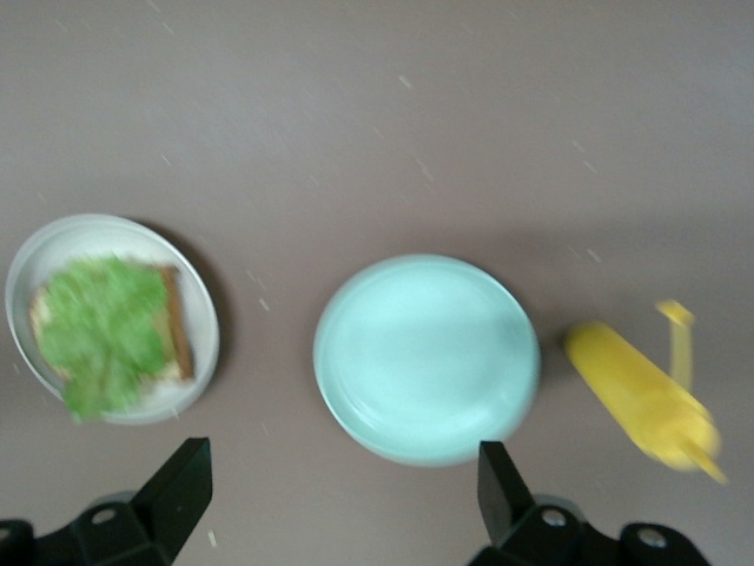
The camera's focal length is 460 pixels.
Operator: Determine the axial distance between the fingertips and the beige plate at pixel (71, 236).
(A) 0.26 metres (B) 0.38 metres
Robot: (A)
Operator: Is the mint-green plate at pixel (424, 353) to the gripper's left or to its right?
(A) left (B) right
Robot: (B)
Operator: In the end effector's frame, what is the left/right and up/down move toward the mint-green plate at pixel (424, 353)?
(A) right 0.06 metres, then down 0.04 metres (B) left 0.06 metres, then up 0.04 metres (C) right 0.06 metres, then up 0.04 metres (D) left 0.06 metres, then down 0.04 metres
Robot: (A)
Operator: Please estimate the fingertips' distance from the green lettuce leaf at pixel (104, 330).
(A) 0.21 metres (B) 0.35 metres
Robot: (B)
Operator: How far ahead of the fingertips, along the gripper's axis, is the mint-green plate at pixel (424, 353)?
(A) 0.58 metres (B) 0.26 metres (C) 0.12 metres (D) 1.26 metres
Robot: (B)
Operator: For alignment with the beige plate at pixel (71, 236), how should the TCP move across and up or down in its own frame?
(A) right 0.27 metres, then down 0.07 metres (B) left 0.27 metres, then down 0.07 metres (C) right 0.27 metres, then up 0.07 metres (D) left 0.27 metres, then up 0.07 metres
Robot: (D)
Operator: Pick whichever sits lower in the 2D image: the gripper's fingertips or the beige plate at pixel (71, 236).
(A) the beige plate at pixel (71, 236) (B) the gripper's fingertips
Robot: (B)
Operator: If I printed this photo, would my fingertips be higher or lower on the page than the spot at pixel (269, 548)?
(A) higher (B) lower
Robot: (A)
